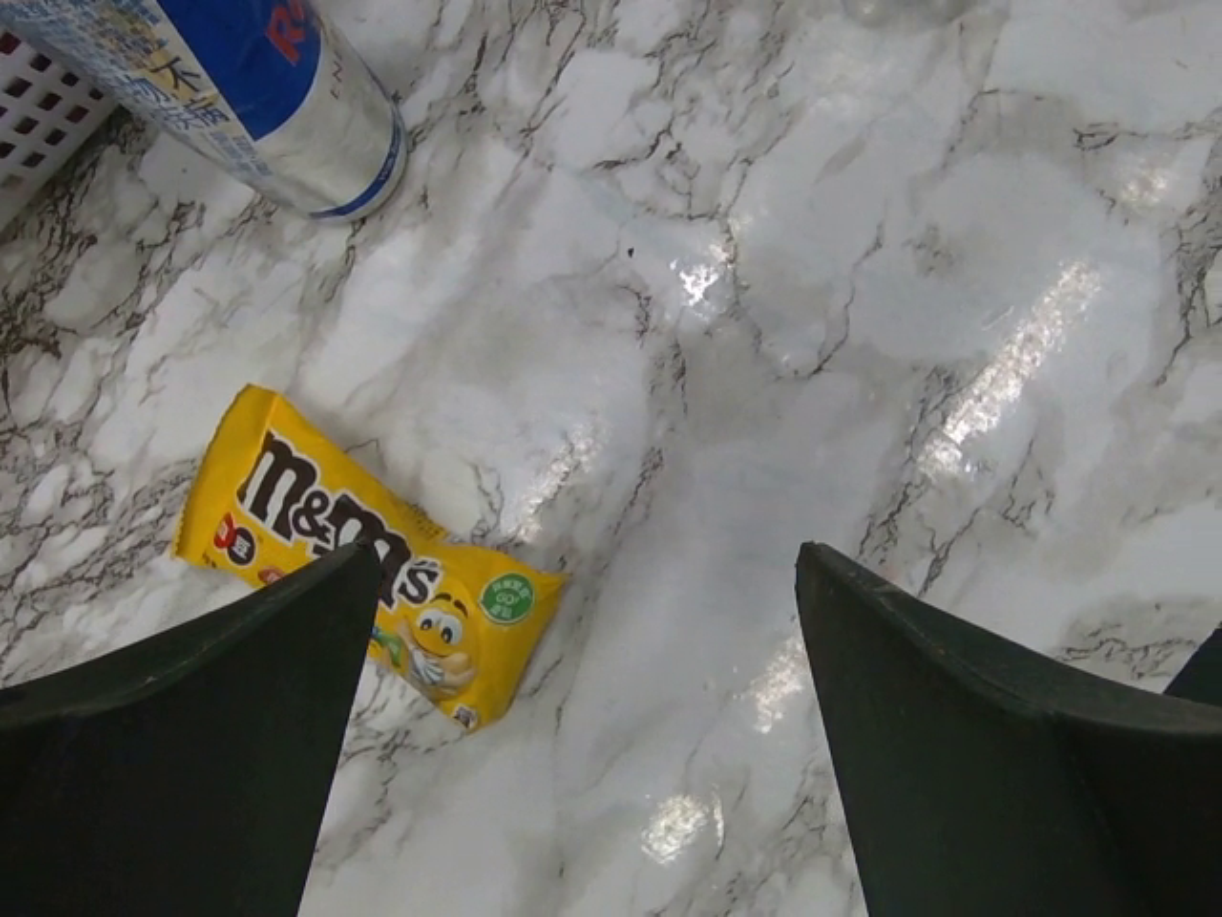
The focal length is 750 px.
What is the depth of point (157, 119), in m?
0.174
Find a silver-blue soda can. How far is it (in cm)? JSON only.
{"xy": [252, 81], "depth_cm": 17.1}
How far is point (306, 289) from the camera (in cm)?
25.6
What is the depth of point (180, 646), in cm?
9.3
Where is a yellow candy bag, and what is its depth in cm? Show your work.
Location: (277, 497)
Edges: (204, 461), (529, 654)
Size in the image = √((529 − 204)² + (654 − 461)²) = 378 px
True size ≈ 12.3 cm
Distance from the camera = focal length × true size / size in the image = 750 × 12.3 / 378 = 24.4 cm
